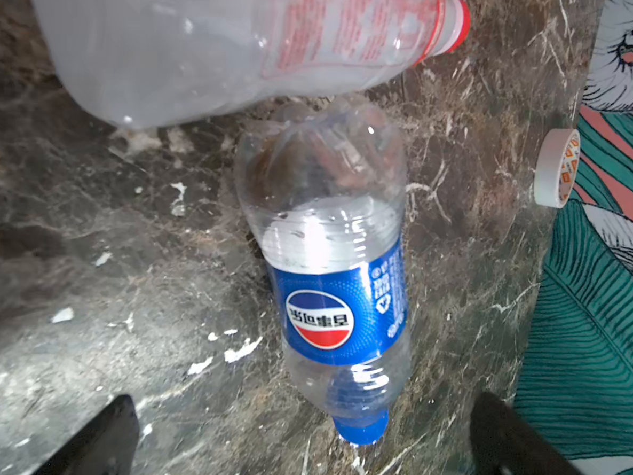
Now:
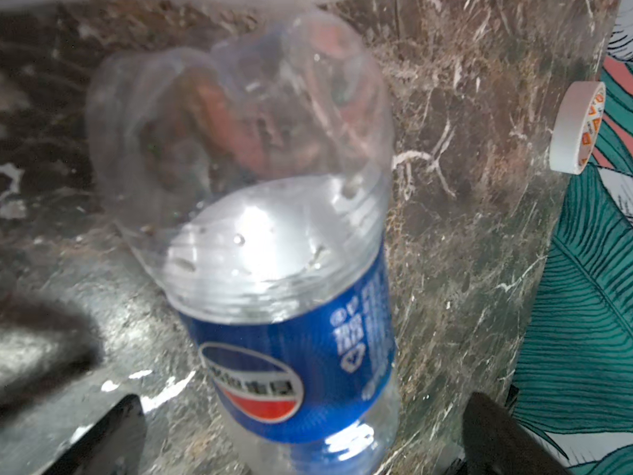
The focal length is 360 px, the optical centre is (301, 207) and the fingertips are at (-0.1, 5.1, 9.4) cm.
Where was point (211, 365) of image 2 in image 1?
[294, 309]
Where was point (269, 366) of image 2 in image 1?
[334, 303]
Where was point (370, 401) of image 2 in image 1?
[392, 340]
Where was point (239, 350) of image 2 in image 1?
[315, 292]
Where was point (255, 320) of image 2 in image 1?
[325, 270]
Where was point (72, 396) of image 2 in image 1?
[193, 339]
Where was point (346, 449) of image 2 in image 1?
[372, 381]
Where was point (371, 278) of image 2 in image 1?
[393, 252]
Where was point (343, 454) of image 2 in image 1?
[370, 385]
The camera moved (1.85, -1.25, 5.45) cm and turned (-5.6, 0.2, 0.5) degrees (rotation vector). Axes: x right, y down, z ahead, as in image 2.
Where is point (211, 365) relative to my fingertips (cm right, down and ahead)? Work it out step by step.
In image 1: (294, 309)
Lens distortion: small
With the camera's turn undone = (294, 309) rotated by (5.6, -0.2, -0.5) degrees = (294, 272)
Parallax in y = 272 - 365 = -93 px
Pixels from centre = 272 - 207 = 65 px
Depth = (focal length * move down - pixels from centre * move ahead) / parallax = (360 * (-1.25) - 65 * 5.45) / (-93) = (-450 - 354.25) / (-93) = -804.25 / (-93) = 8.6 cm
Right of the camera ~ -2.2 cm
Down from the camera ~ 3.6 cm
From the fingertips = (right, down, depth) - fingertips = (-2.2, 3.6, 8.6) - (-0.1, 5.1, 9.4) = (-2.1, -1.5, -0.8) cm
Between the fingers? maybe
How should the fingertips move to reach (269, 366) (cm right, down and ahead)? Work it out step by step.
In image 1: (334, 303)
Lens distortion: small
With the camera's turn undone = (334, 303) rotated by (5.6, -0.2, -0.5) degrees = (333, 266)
Parallax in y = 266 - 366 = -100 px
Pixels from centre = 266 - 207 = 59 px
Depth = (focal length * move down - pixels from centre * move ahead) / parallax = (360 * (-1.25) - 59 * 5.45) / (-100) = (-450 - 321.55) / (-100) = -771.55 / (-100) = 7.7 cm
Right of the camera ~ -0.7 cm
Down from the camera ~ 3.2 cm
From the fingertips = (right, down, depth) - fingertips = (-0.7, 3.2, 7.7) - (-0.1, 5.1, 9.4) = (-0.6, -1.9, -1.7) cm
Between the fingers? no
